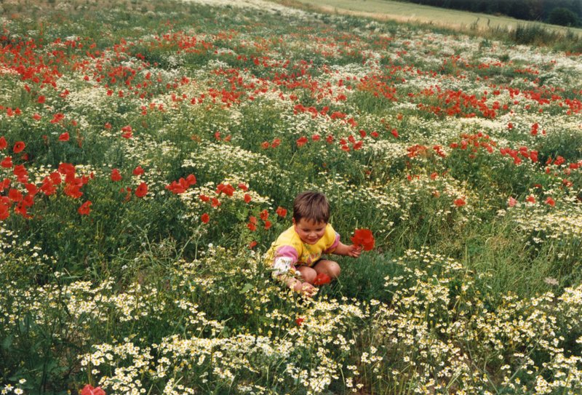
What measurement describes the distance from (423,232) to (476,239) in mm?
522

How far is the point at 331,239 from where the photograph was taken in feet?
13.5

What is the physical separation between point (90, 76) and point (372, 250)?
7467 millimetres

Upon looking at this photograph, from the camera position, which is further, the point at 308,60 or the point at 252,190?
the point at 308,60

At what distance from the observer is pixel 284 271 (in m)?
3.38

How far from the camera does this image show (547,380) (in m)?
3.02

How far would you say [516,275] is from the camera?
3.92 meters

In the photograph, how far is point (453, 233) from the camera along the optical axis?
4840mm

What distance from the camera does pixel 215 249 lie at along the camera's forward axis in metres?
3.91

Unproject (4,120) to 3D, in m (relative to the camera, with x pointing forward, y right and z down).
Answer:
(5.68, -3.48, -0.94)

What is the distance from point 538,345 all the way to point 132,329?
8.92 feet

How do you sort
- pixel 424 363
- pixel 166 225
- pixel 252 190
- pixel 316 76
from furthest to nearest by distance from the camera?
1. pixel 316 76
2. pixel 252 190
3. pixel 166 225
4. pixel 424 363

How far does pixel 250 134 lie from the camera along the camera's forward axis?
6.64 meters

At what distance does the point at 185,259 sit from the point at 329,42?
56.8ft

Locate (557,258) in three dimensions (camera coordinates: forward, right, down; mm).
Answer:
(4449, 2541, 582)

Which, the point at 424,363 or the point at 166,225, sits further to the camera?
the point at 166,225

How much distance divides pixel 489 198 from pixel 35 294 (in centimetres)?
498

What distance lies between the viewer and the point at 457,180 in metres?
5.62

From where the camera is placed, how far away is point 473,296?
371cm

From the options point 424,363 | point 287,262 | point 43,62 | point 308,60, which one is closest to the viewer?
point 424,363

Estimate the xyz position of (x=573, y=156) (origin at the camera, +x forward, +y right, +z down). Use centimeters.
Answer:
(729, 442, -64)

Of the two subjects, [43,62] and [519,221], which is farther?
[43,62]

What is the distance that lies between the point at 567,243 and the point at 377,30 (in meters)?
23.3
